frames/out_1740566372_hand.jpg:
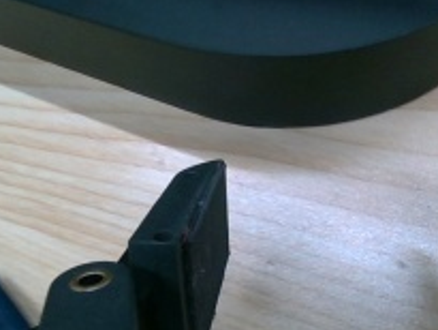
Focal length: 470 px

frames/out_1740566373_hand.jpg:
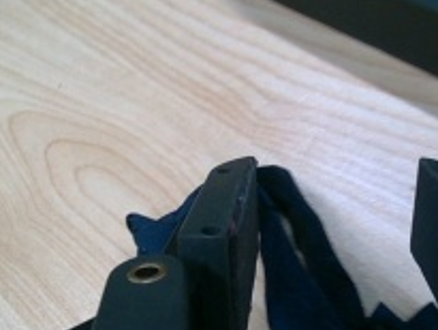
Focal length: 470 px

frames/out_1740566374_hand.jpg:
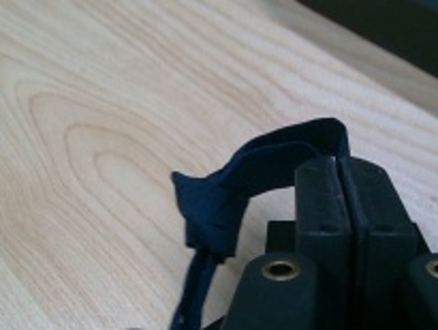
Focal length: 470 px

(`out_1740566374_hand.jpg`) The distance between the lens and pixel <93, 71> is 0.212 meters.
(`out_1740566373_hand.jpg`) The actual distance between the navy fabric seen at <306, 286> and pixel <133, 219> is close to 0.070 meters.
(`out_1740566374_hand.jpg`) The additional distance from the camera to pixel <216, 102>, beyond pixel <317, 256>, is 0.106 meters.
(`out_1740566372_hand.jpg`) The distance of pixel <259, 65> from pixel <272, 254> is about 0.048 meters.
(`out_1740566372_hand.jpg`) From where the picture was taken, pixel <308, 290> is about 0.113 meters away.
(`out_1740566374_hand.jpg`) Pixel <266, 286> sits 0.068 meters from the camera.
